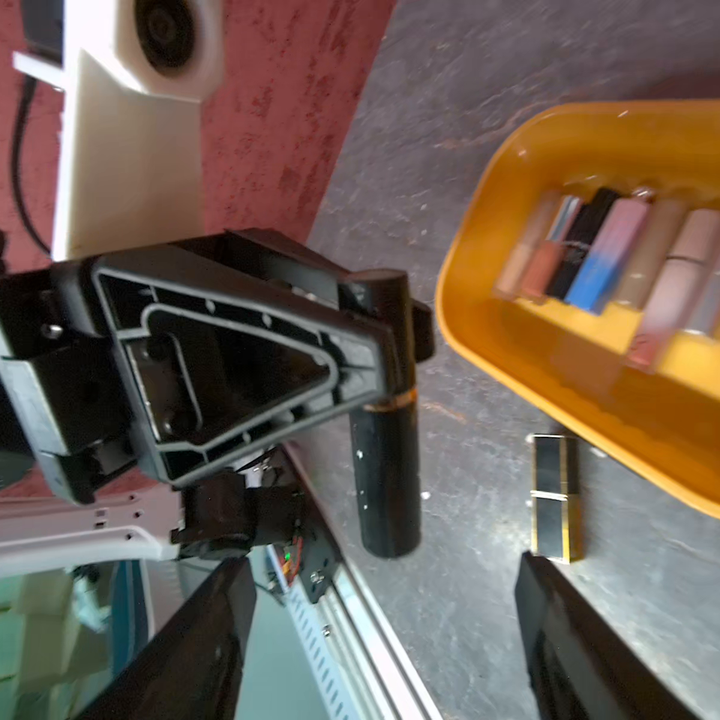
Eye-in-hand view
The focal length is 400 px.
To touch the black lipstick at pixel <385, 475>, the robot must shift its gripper 0.1 cm to the right, 0.8 cm up and 2.5 cm forward.
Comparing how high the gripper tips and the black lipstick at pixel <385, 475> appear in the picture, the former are lower.
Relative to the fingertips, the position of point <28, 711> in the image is lower.
